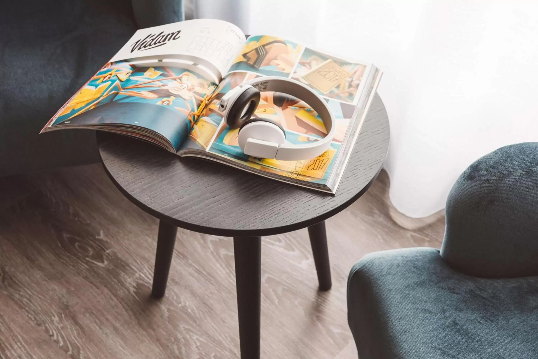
1. Please work out how wide the headphone ear cup at <261, 132> is.
6.1 cm.
2. What would you say the width of the headphone headband is?
15.1 cm.
3. Longest visible extent of the magazine page at <158, 85>?
31.8 cm.
4. Work out how far the headphone headband at <294, 92> is from the white headphones at <268, 129>.
11.8 cm.
5. how big is the open magazine lengthwise
40.3 cm.
